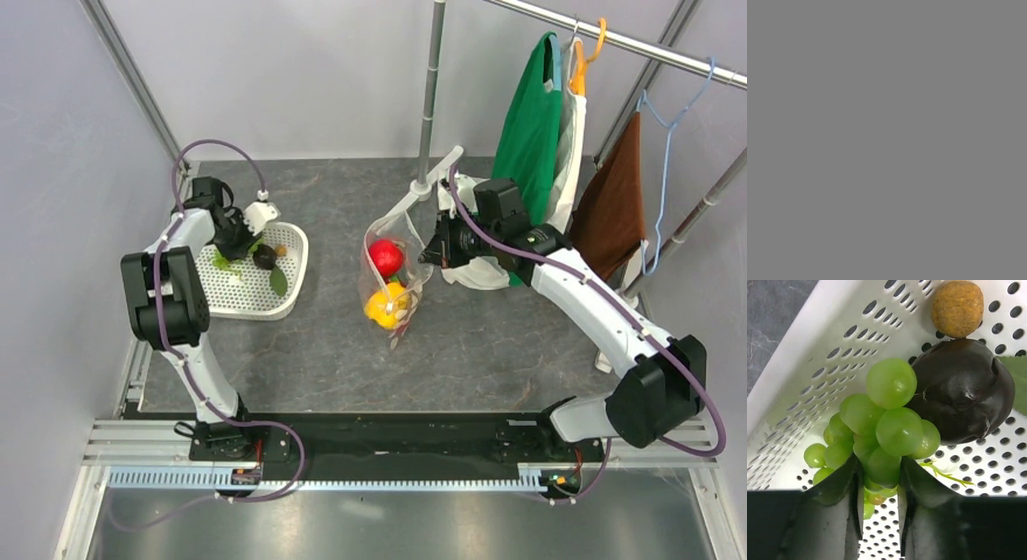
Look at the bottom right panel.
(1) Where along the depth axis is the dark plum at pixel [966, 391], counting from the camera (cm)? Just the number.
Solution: 10
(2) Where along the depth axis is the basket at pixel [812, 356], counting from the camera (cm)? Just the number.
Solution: 8
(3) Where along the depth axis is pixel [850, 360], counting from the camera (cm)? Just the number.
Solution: 12
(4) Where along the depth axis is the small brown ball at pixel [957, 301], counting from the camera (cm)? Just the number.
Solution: 11
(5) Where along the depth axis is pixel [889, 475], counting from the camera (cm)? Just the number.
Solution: 11
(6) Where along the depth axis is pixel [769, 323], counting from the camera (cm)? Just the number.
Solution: 16
